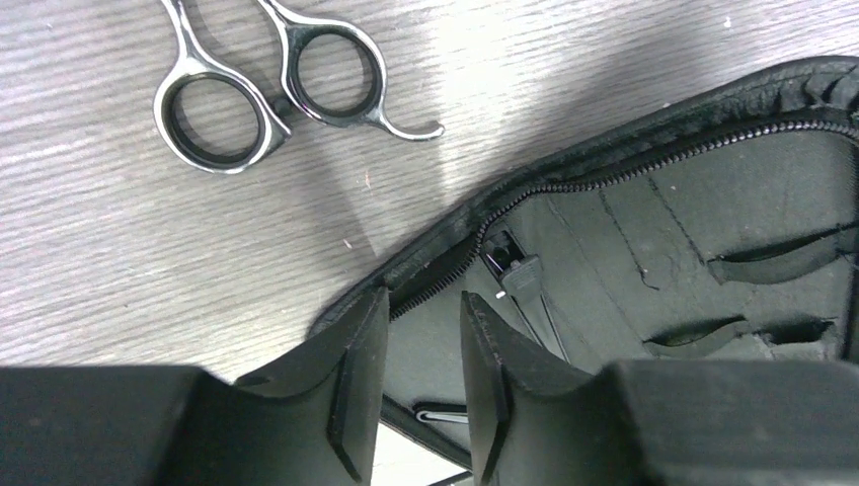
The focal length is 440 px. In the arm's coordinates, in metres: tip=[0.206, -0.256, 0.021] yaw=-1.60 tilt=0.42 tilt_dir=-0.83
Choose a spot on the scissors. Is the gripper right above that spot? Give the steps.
Scissors: pixel (299, 27)
Spot straight below the gripper: (416, 289)
Error right in the picture ~ -0.027 m
Error up in the picture ~ 0.084 m
Picture right, in the arm's axes = (cos(yaw), sin(yaw)) = (cos(-1.60), sin(-1.60)) = (-0.029, -1.000)
Picture up, in the arm's axes = (-sin(yaw), cos(yaw)) = (1.000, -0.029)
Move = error right * picture right + error up * picture up = -0.027 * (-0.029, -1.000) + 0.084 * (1.000, -0.029) = (0.085, 0.025) m
Target = tip + move = (0.206, -0.256) + (0.085, 0.025) = (0.291, -0.231) m
Length of the move = sqrt(0.085**2 + 0.025**2) = 0.089 m
Lined up (within 0.02 m)? 0.089 >= 0.02, so no
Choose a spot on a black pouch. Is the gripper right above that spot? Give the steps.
Black pouch: pixel (660, 245)
Spot straight below the gripper: (416, 289)
Error right in the picture ~ 0.090 m
Error up in the picture ~ 0.010 m
Picture right, in the arm's axes = (cos(yaw), sin(yaw)) = (cos(-1.60), sin(-1.60)) = (-0.029, -1.000)
Picture up, in the arm's axes = (-sin(yaw), cos(yaw)) = (1.000, -0.029)
Move = error right * picture right + error up * picture up = 0.090 * (-0.029, -1.000) + 0.010 * (1.000, -0.029) = (0.007, -0.090) m
Target = tip + move = (0.206, -0.256) + (0.007, -0.090) = (0.213, -0.346) m
Length of the move = sqrt(0.007**2 + (-0.090)**2) = 0.090 m
Lined up (within 0.02 m)? 0.090 >= 0.02, so no
